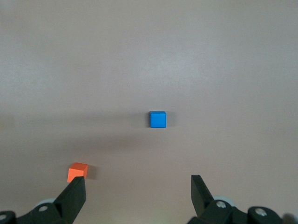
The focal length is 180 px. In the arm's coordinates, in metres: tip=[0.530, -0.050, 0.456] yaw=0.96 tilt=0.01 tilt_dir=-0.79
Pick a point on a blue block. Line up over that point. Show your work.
Blue block: at (157, 119)
Spot straight below the gripper: (145, 113)
Gap right in the picture ~ 0.040 m
Gap up in the picture ~ -0.015 m
Picture right, in the arm's axes = (cos(yaw), sin(yaw)) = (cos(0.96), sin(0.96)) = (0.574, 0.819)
Picture up, in the arm's axes = (-sin(yaw), cos(yaw)) = (-0.819, 0.574)
Move = gap right * picture right + gap up * picture up = 0.040 * (0.574, 0.819) + (-0.015) * (-0.819, 0.574) = (0.035, 0.024) m
Goal = tip + move = (0.530, -0.050) + (0.035, 0.024) = (0.565, -0.026) m
Length of the move = sqrt(0.035**2 + 0.024**2) = 0.042 m
Lined up already (within 0.02 m)? 0.042 >= 0.02, so no
